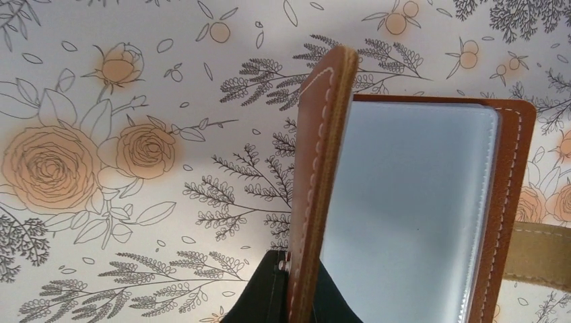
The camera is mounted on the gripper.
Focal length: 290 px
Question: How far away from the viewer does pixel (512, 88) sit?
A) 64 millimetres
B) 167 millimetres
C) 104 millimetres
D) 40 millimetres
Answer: B) 167 millimetres

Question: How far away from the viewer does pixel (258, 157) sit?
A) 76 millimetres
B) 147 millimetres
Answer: B) 147 millimetres

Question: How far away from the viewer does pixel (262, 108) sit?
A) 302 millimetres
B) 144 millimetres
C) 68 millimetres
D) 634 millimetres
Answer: B) 144 millimetres

